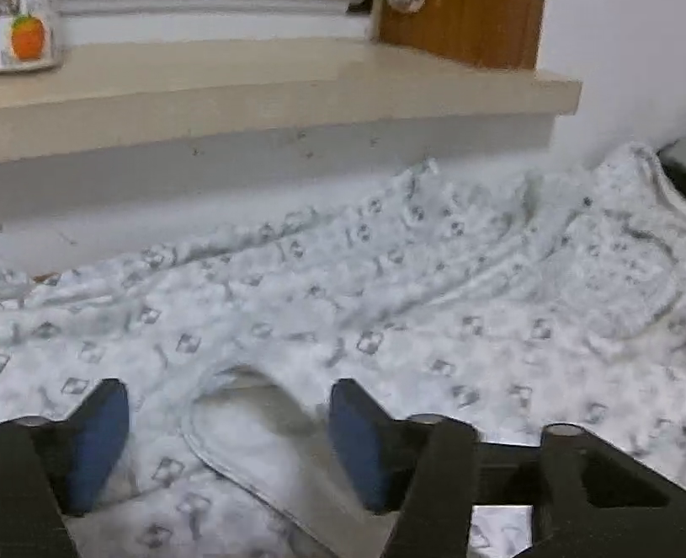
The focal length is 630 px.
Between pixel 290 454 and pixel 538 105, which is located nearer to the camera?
pixel 290 454

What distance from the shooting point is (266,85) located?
1.017 ft

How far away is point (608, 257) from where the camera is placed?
1.393ft

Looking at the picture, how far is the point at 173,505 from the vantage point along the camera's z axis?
19.5 cm

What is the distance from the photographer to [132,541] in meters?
0.180

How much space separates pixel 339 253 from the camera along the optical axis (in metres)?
0.380

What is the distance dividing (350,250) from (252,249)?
63 mm

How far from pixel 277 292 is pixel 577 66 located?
385 millimetres

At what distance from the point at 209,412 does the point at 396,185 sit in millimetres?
258

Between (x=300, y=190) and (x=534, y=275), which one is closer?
(x=534, y=275)

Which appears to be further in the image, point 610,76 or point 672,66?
point 672,66

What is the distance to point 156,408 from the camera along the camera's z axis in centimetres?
23.1

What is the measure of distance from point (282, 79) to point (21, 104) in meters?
0.137

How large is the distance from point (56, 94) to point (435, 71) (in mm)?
248

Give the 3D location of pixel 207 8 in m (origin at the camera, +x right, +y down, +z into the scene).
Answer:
(-0.090, -0.188, 0.402)

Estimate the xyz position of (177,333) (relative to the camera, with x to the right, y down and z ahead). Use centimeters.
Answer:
(-7.4, 2.5, 27.7)

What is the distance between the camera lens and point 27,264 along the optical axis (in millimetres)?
313

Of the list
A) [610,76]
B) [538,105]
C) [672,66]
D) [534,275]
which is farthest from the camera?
[672,66]

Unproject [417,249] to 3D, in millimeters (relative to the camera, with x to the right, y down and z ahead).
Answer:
(44, -17, 370)

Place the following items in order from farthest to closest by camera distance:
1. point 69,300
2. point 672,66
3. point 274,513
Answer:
1. point 672,66
2. point 69,300
3. point 274,513

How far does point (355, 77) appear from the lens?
1.146ft

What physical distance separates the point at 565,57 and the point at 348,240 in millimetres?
285

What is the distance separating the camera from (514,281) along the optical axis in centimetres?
34.9
